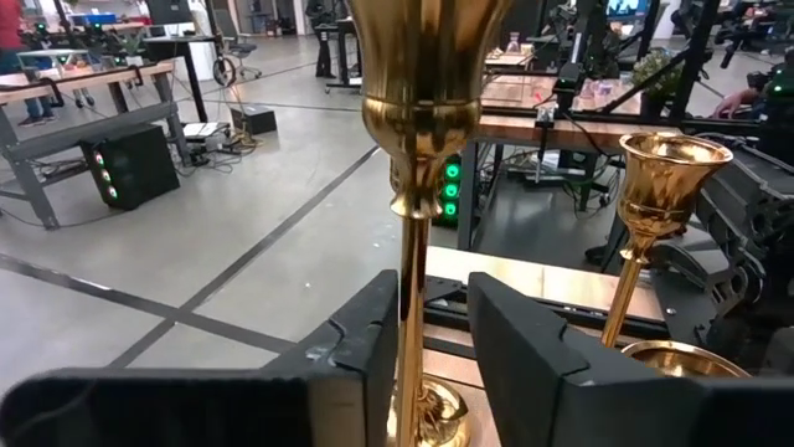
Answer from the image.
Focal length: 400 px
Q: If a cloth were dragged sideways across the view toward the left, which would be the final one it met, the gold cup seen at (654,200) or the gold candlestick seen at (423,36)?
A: The gold candlestick
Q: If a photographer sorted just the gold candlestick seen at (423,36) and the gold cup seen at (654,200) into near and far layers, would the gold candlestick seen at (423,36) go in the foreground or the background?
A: The foreground
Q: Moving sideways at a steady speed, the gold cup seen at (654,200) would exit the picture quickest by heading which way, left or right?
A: Right
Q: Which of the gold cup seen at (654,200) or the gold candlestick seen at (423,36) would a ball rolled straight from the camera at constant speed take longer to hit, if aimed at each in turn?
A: The gold cup
